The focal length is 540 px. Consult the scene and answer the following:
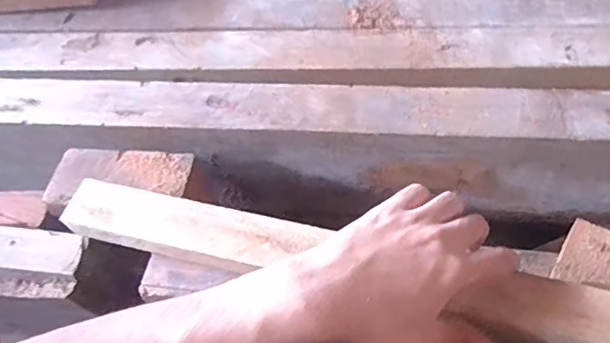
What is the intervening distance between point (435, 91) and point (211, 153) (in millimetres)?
208

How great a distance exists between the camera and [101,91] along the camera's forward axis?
52.7 centimetres

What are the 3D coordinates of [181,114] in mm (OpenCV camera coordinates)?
(-103, -47, 495)

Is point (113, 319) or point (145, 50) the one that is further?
point (145, 50)

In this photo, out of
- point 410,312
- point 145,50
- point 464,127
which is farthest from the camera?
point 145,50

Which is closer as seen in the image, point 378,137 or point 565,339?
point 565,339

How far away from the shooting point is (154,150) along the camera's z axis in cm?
49.4

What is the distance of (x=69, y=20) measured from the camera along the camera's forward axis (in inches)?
23.02

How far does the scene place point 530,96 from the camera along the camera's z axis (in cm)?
43.4

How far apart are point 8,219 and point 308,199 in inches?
10.12

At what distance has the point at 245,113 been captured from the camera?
481 mm

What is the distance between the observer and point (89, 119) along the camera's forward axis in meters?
0.509

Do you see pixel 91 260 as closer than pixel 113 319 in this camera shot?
No

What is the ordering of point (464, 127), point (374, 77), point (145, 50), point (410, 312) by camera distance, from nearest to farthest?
point (410, 312), point (464, 127), point (374, 77), point (145, 50)

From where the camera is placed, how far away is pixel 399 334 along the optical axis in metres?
0.287

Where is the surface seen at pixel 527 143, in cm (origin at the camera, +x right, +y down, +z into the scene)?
(18.4, -2.3, 42.3)

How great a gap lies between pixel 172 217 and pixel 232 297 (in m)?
0.129

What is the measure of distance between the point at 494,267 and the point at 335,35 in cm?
28.8

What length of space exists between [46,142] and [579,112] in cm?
47.6

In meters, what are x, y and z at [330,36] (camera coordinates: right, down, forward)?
(0.027, -0.123, 0.515)

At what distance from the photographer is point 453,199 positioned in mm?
330

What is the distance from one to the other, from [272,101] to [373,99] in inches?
3.44

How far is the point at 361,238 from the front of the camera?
304mm
